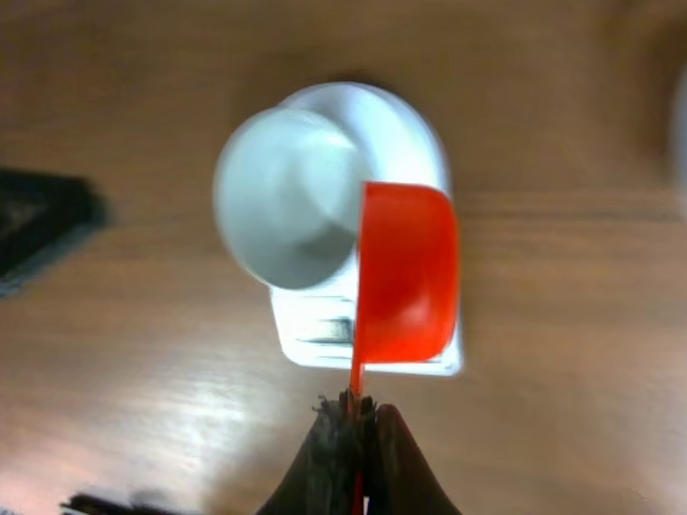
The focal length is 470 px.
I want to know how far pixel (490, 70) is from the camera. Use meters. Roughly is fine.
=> 0.32 meters
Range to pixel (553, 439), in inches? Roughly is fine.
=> 13 inches
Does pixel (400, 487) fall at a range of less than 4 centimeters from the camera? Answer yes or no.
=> No
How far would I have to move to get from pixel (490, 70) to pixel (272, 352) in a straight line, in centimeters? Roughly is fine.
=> 30 centimeters
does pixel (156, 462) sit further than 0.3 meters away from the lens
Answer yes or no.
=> Yes
